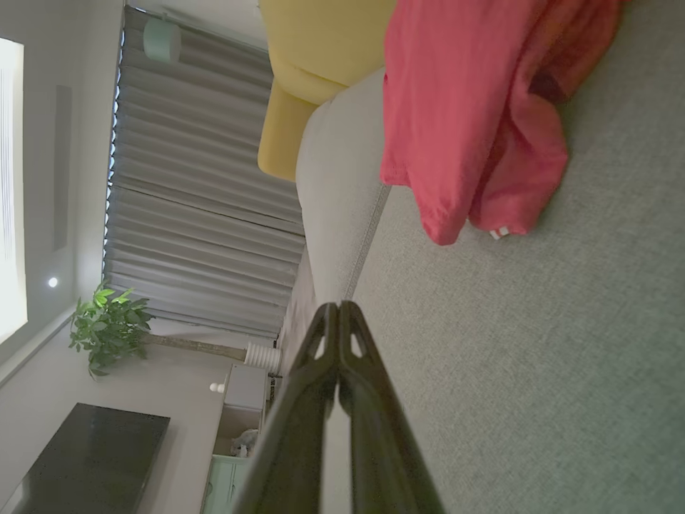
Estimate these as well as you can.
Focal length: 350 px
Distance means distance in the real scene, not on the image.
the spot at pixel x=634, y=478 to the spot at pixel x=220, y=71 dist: 3.73 m
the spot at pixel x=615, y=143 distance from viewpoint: 0.14 m
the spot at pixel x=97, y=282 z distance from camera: 3.64 m
